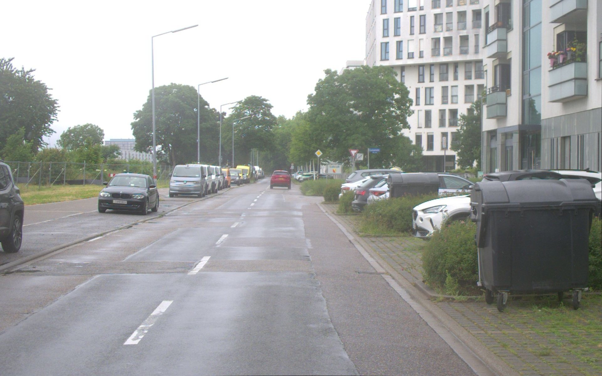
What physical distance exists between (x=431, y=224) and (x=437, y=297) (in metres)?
7.07

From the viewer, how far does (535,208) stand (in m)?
11.9

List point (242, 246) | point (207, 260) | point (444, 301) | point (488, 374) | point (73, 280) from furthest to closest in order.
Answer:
point (242, 246) → point (207, 260) → point (73, 280) → point (444, 301) → point (488, 374)

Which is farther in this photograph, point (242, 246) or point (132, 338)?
point (242, 246)

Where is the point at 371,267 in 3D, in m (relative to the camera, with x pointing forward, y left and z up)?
(19.49, -1.32, -1.51)

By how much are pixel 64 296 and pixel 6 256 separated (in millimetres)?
5992

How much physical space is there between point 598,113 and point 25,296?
24692 mm

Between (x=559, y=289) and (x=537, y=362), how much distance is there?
2713 millimetres

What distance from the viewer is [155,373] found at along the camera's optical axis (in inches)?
331

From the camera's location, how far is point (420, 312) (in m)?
13.1

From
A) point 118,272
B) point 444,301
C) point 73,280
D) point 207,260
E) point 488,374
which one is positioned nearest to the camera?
point 488,374

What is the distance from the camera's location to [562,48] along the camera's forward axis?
39.2m

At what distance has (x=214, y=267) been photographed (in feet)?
58.8

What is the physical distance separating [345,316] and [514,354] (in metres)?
2.78

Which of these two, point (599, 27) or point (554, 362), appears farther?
point (599, 27)

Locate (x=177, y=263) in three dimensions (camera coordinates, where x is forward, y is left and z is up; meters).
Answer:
(18.78, 2.11, -1.39)

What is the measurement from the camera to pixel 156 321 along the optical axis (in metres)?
11.5

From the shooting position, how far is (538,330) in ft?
37.0

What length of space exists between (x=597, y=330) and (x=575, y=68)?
26921mm

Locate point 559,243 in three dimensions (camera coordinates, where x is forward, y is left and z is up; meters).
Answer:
(11.92, -2.89, -0.66)

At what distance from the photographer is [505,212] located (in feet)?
38.8

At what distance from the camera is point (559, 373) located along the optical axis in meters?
8.88

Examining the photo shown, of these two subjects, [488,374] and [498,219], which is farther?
[498,219]
